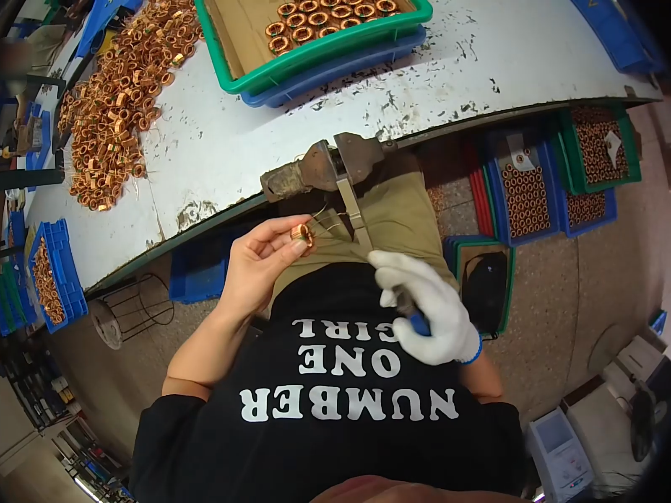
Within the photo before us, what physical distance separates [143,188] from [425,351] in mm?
524

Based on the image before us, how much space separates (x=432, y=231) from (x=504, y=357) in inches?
43.49

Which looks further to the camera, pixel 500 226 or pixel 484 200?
pixel 484 200

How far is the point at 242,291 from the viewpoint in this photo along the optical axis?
25.3cm

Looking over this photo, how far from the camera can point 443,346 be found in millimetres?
229

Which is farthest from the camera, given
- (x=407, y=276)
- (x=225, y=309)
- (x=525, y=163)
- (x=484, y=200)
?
(x=484, y=200)

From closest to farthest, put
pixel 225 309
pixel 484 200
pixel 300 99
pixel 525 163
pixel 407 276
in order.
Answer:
pixel 407 276
pixel 225 309
pixel 300 99
pixel 525 163
pixel 484 200

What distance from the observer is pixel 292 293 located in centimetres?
48.5

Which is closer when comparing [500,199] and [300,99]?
[300,99]

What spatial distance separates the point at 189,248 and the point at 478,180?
1.271 metres

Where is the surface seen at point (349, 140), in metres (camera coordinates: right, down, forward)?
(0.014, -0.108, 0.233)

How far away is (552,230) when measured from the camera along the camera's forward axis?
0.683 metres

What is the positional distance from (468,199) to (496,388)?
0.834 meters

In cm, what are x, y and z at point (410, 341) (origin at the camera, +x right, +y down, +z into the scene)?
(7.5, 8.8, 23.6)

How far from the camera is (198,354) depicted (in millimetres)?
279

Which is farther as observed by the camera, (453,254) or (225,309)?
(453,254)

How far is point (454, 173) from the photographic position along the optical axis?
1.026m

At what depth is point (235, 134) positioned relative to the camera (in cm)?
33.6

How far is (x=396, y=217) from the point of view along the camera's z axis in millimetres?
492

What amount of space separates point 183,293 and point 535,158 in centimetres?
151.4

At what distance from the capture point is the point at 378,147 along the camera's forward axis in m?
0.249

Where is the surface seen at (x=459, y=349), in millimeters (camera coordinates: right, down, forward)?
(132, 101, 235)

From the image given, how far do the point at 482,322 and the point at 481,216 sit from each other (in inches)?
16.12
